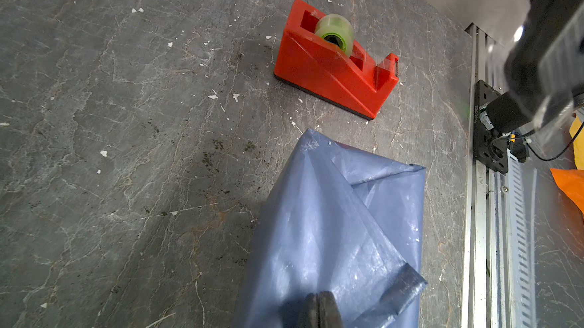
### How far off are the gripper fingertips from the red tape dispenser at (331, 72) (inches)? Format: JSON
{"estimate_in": 9.7}

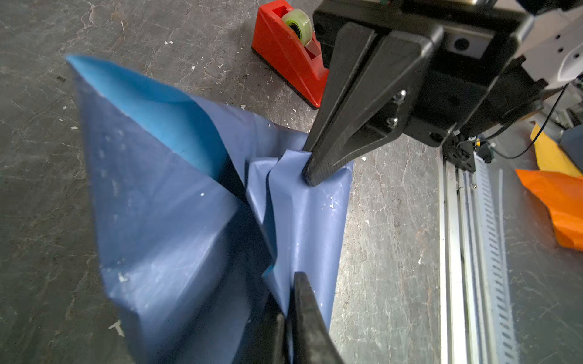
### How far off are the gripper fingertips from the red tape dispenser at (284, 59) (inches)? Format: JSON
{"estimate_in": 12.3}

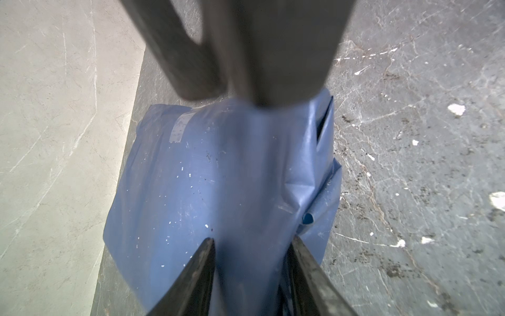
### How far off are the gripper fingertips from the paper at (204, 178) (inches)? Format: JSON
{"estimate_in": 1.9}

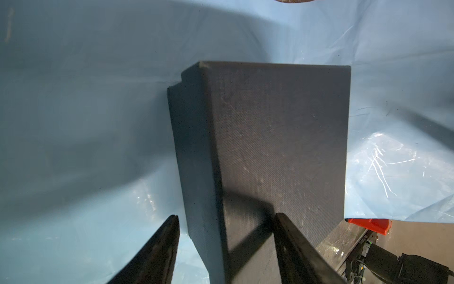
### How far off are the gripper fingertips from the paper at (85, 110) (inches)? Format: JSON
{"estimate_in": 4.3}

